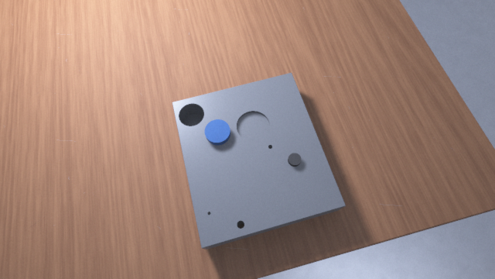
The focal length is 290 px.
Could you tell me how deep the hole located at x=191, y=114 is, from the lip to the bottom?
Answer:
3.3 cm.
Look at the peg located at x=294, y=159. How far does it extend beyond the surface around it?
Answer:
0.7 cm.
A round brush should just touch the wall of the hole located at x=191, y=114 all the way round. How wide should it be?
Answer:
3.8 cm.
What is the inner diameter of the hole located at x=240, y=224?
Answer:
1.0 cm.
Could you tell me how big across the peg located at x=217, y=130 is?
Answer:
3.6 cm.
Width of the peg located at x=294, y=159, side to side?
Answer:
1.8 cm.
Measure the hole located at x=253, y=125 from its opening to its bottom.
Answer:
0.5 cm.
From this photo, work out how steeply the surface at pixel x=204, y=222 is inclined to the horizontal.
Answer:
0 deg.
